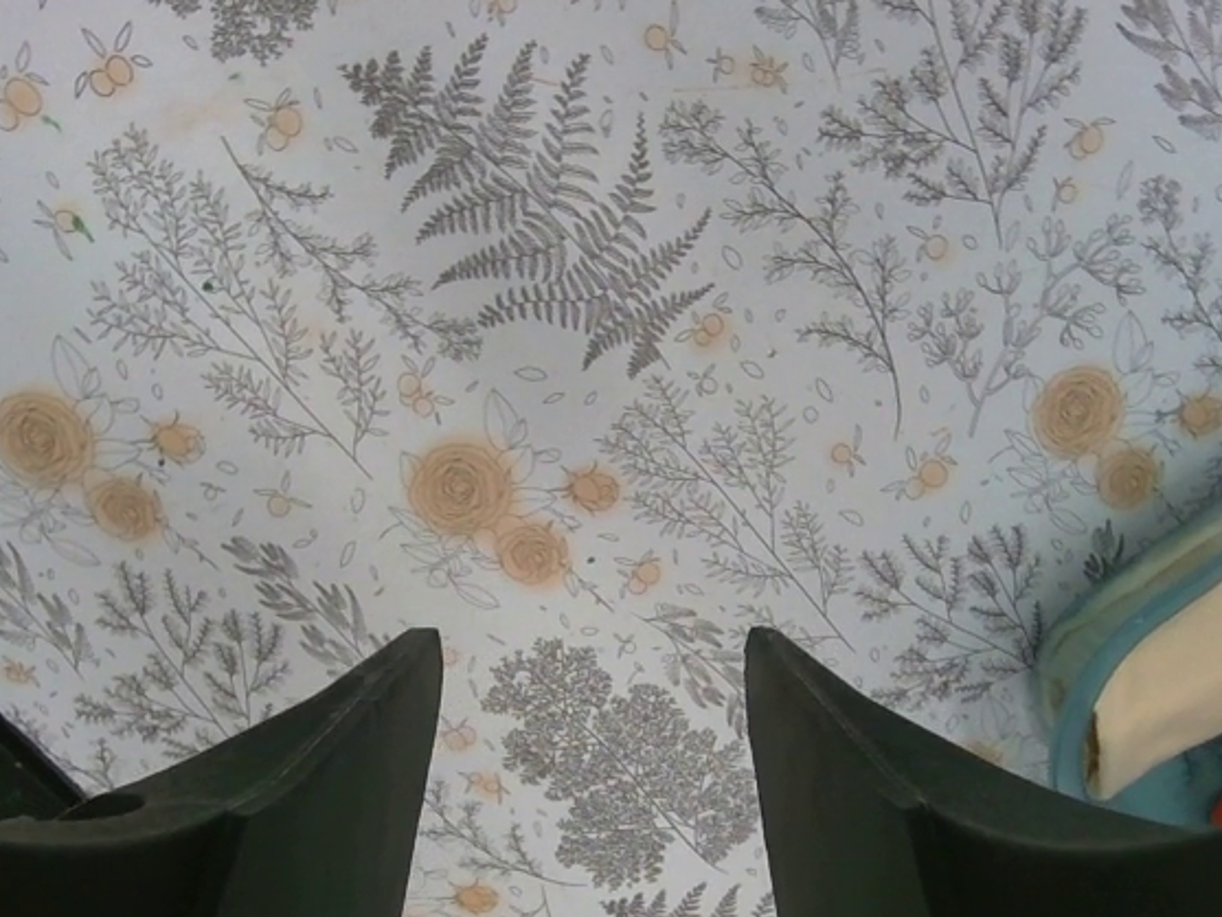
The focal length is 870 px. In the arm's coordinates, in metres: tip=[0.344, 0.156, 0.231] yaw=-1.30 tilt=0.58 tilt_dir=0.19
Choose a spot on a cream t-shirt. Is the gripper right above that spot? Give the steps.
Cream t-shirt: pixel (1214, 661)
Going straight down, the gripper lands at: (572, 429)
Error right in the image ≈ 0.249 m
Error up in the image ≈ -0.083 m
Image right, in the arm's axes = (cos(yaw), sin(yaw)) = (cos(-1.30), sin(-1.30)) = (0.267, -0.964)
Image up, in the arm's axes = (-sin(yaw), cos(yaw)) = (0.964, 0.267)
Move = error right * image right + error up * image up = 0.249 * (0.267, -0.964) + (-0.083) * (0.964, 0.267) = (-0.014, -0.262) m
New position = tip + move = (0.344, 0.156) + (-0.014, -0.262) = (0.330, -0.106) m
Distance to move = sqrt((-0.014)^2 + (-0.262)^2) = 0.262 m
Lined up (within 0.02 m)? 0.262 >= 0.02, so no
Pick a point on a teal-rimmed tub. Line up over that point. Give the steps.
Teal-rimmed tub: pixel (1082, 637)
Going straight down, the gripper lands at: (572, 429)
Error right in the image ≈ 0.208 m
Error up in the image ≈ -0.081 m
Image right, in the arm's axes = (cos(yaw), sin(yaw)) = (cos(-1.30), sin(-1.30)) = (0.267, -0.964)
Image up, in the arm's axes = (-sin(yaw), cos(yaw)) = (0.964, 0.267)
Move = error right * image right + error up * image up = 0.208 * (0.267, -0.964) + (-0.081) * (0.964, 0.267) = (-0.023, -0.222) m
New position = tip + move = (0.344, 0.156) + (-0.023, -0.222) = (0.321, -0.066) m
Distance to move = sqrt((-0.023)^2 + (-0.222)^2) = 0.223 m
Lined up to begin with (within 0.02 m)? 0.223 >= 0.02, so no
